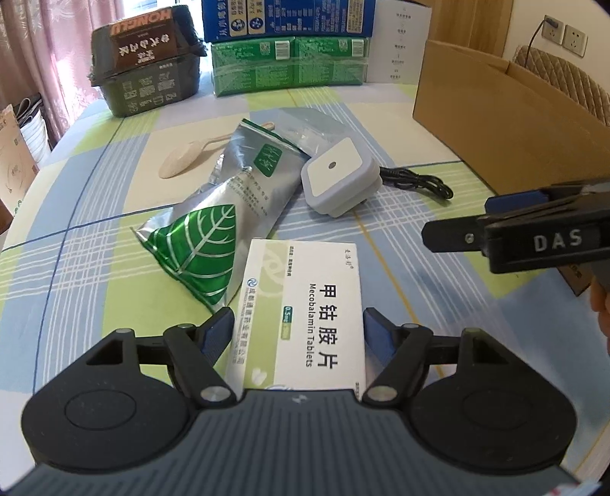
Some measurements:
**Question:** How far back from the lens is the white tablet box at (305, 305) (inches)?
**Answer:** ~5.6 in

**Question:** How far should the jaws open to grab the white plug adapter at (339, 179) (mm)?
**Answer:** ~63 mm

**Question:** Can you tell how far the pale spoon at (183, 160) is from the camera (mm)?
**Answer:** ~270 mm

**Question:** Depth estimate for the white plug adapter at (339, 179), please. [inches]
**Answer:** ~8.3 in

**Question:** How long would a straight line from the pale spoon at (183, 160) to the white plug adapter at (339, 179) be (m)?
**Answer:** ~0.167 m

